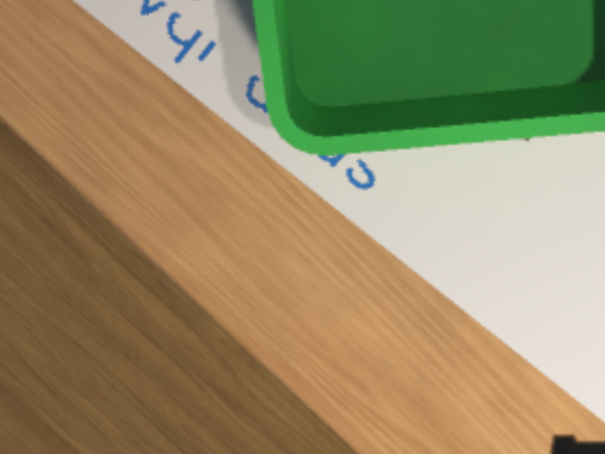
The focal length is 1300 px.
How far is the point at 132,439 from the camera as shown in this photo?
130.4cm

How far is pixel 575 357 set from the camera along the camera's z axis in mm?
472

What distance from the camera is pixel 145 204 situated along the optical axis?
1.521 ft

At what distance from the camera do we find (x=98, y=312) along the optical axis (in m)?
1.25
